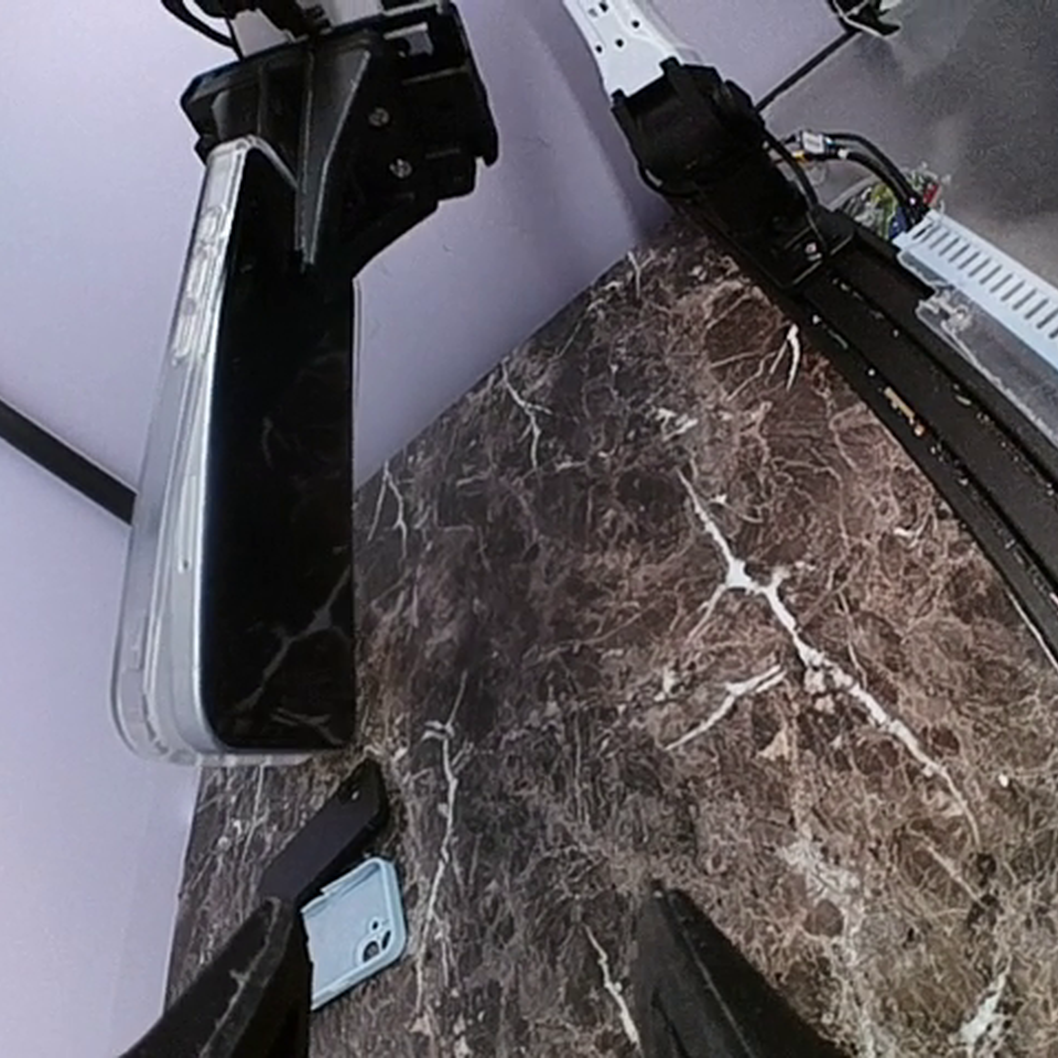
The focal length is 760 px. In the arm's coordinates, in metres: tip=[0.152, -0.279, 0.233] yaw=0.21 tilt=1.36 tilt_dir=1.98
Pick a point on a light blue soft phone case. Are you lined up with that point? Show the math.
Light blue soft phone case: at (353, 920)
Where the gripper would land if lowered straight down: (907, 1020)
Error right in the picture ≈ -0.312 m
Error up in the picture ≈ 0.136 m
Picture right, in the arm's axes = (cos(yaw), sin(yaw)) = (cos(0.21), sin(0.21)) = (0.978, 0.208)
Picture up, in the arm's axes = (-sin(yaw), cos(yaw)) = (-0.208, 0.978)
Move = error right · picture right + error up · picture up = -0.312 · (0.978, 0.208) + 0.136 · (-0.208, 0.978) = (-0.333, 0.068) m
Target = tip + move = (0.152, -0.279) + (-0.333, 0.068) = (-0.181, -0.211) m
Distance to move = √((-0.333)² + 0.068²) = 0.340 m
Lined up (within 0.02 m)? 0.340 ≥ 0.02, so no
